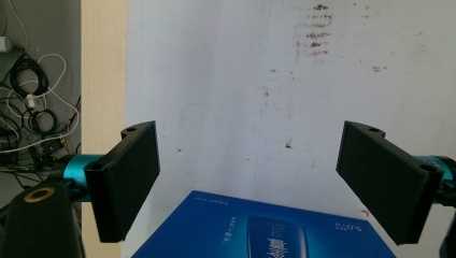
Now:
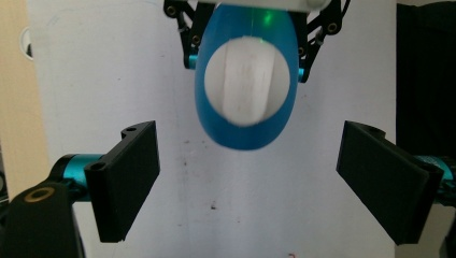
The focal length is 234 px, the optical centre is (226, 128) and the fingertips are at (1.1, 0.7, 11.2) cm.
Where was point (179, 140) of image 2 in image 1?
[265, 67]
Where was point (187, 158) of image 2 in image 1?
[270, 88]
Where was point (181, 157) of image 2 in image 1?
[263, 86]
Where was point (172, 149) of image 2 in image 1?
[255, 77]
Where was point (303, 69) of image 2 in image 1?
out of view
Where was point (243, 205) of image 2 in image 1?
[322, 149]
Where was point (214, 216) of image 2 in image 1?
[287, 156]
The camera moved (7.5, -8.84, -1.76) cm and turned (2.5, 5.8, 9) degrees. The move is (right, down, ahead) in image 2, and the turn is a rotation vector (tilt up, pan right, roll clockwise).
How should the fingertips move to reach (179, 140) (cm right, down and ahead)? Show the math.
Same point in image 1: (265, 67)
Lens distortion: small
Corrected for the turn = (265, 67) rotated by (-2.5, -5.8, -9) degrees = (232, 75)
Parallax in y = 75 - 140 = -65 px
Pixels from centre = 75 - 128 = -53 px
Depth = (focal length * move down - pixels from centre * move ahead) / parallax = (234 * (-8.84) - (-53) * (-1.76)) / (-65) = (-2068.56 - 93.28) / (-65) = -2161.84 / (-65) = 33.3 cm
Right of the camera = (x - centre x) * depth / focal length = (179 - 226) * 33.3 / 234 = -6.7 cm
Down from the camera = (y - centre y) * depth / focal length = (140 - 128) * 33.3 / 234 = 1.7 cm
From the fingertips = (right, down, depth) - fingertips = (-6.7, 1.7, 33.3) - (1.1, 0.7, 11.2) = (-7.8, 1.0, 22.1) cm
Between the fingers? no
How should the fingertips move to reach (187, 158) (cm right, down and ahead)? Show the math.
Same point in image 1: (270, 88)
Lens distortion: small
Corrected for the turn = (270, 88) rotated by (-2.5, -5.8, -9) degrees = (240, 94)
Parallax in y = 94 - 158 = -64 px
Pixels from centre = 94 - 128 = -34 px
Depth = (focal length * move down - pixels from centre * move ahead) / parallax = (234 * (-8.84) - (-34) * (-1.76)) / (-64) = (-2068.56 - 59.84) / (-64) = -2128.4 / (-64) = 33.3 cm
Right of the camera = (x - centre x) * depth / focal length = (187 - 226) * 33.3 / 234 = -5.5 cm
Down from the camera = (y - centre y) * depth / focal length = (158 - 128) * 33.3 / 234 = 4.3 cm
From the fingertips = (right, down, depth) - fingertips = (-5.5, 4.3, 33.3) - (1.1, 0.7, 11.2) = (-6.6, 3.6, 22.1) cm
Between the fingers? no
